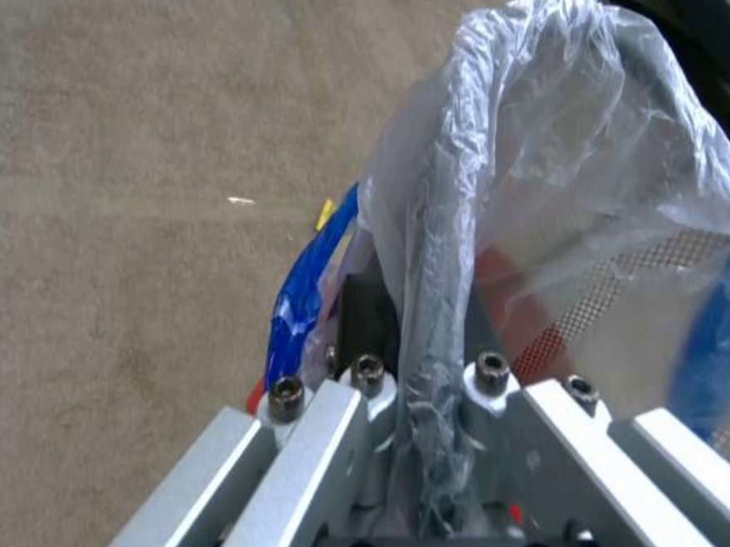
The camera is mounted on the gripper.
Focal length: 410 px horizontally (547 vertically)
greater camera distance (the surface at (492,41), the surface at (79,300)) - the surface at (79,300)
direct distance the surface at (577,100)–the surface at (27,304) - 0.53 metres
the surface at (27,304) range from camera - 0.43 metres
